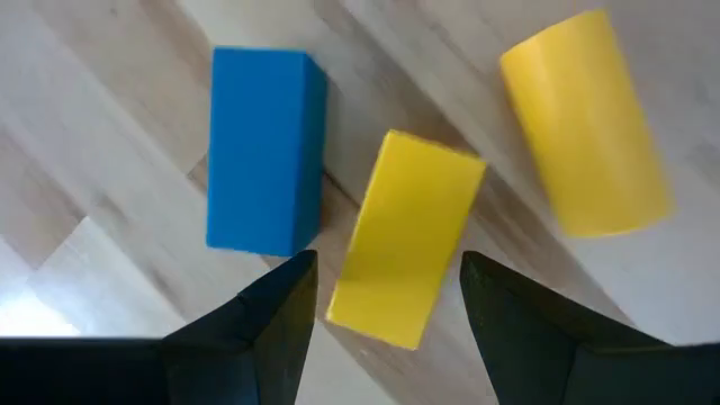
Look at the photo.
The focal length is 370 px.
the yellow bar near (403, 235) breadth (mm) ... 29
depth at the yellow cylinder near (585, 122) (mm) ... 97
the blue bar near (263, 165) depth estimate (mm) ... 106
